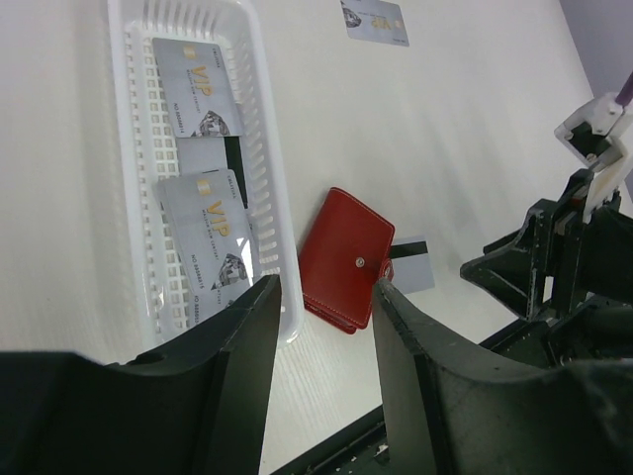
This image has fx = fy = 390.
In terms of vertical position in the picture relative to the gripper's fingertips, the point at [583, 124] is further up.
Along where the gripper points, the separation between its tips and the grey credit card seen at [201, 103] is 19.0 cm.
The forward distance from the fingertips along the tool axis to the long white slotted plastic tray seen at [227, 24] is 25.3 cm.
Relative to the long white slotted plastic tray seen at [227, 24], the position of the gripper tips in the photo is lower.
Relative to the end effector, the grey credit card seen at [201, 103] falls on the left.
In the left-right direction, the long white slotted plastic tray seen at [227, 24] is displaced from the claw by 8.0 cm left.
